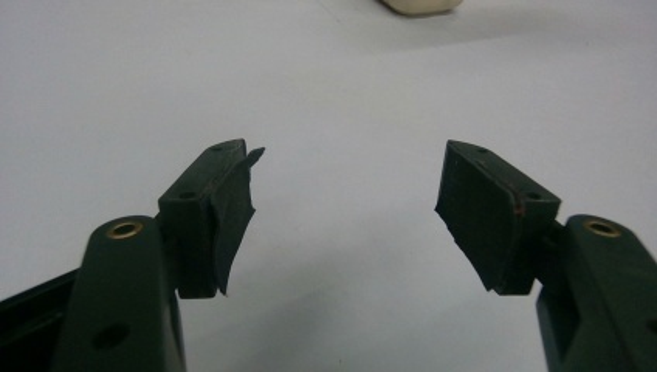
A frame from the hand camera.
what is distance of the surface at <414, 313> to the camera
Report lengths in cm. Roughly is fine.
~13 centimeters

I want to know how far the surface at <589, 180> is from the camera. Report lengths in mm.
~194 millimeters

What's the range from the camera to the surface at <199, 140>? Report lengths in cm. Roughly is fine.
~18 centimeters

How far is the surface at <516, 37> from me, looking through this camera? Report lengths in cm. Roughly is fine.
~31 centimeters

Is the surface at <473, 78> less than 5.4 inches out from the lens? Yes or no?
no

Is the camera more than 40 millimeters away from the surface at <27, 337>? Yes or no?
yes

